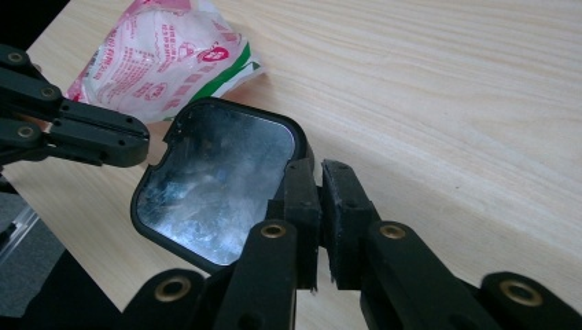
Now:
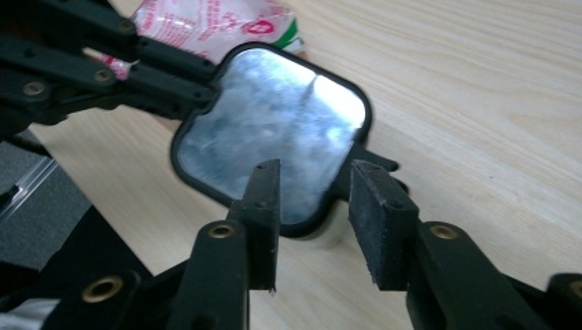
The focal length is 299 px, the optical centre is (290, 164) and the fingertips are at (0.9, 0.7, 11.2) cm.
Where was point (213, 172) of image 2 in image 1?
[163, 221]
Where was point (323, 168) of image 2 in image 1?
[256, 205]
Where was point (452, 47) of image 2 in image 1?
[409, 56]
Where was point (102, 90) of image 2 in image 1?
[25, 145]
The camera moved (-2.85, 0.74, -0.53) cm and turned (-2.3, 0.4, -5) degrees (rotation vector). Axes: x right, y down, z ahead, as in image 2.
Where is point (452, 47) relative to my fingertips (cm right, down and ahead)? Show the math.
In image 1: (409, 56)
Lens distortion: small
With the camera's turn undone = (409, 56) rotated by (2.3, -0.4, 5) degrees = (418, 53)
Shift in x = 418 - 452 = -34 px
Pixels from centre = 418 - 290 = 128 px
Depth = (focal length * move right - pixels from centre * move ahead) / shift = (299 * (-2.85) - 128 * (-0.53)) / (-34) = (-852.15 - (-67.84)) / (-34) = -784.31 / (-34) = 23.1 cm
Right of the camera = (x - centre x) * depth / focal length = (452 - 290) * 23.1 / 299 = 12.5 cm
Down from the camera = (y - centre y) * depth / focal length = (47 - 164) * 23.1 / 299 = -9.0 cm
Offset = (right, down, depth) - fingertips = (12.5, -9.0, 23.1) - (0.9, 0.7, 11.2) = (11.6, -9.7, 11.9) cm
Between the fingers? no
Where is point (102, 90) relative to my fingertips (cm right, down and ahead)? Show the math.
In image 1: (25, 145)
Lens distortion: small
With the camera's turn undone = (25, 145) rotated by (2.3, -0.4, 5) degrees = (23, 109)
Shift in x = 23 - 102 = -79 px
Pixels from centre = 23 - 290 = -267 px
Depth = (focal length * move right - pixels from centre * move ahead) / shift = (299 * (-2.85) - (-267) * (-0.53)) / (-79) = (-852.15 - 141.51) / (-79) = -993.66 / (-79) = 12.6 cm
Right of the camera = (x - centre x) * depth / focal length = (102 - 290) * 12.6 / 299 = -7.9 cm
Down from the camera = (y - centre y) * depth / focal length = (90 - 164) * 12.6 / 299 = -3.1 cm
Offset = (right, down, depth) - fingertips = (-7.9, -3.1, 12.6) - (0.9, 0.7, 11.2) = (-8.8, -3.8, 1.4) cm
Between the fingers? no
